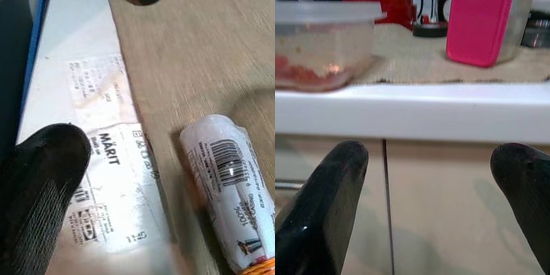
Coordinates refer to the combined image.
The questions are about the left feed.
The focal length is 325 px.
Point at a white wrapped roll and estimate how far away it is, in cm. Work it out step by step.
Location: (243, 202)
Endpoints: (215, 232), (274, 204)
Size in the image = sqrt((274 - 215)^2 + (232 - 204)^2) = 65 px
True size: about 3.1 cm
Depth = focal length * true size / size in the image = 325 * 3.1 / 65 = 15.5 cm
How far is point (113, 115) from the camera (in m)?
0.224
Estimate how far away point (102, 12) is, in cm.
33.0
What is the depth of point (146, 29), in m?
0.310
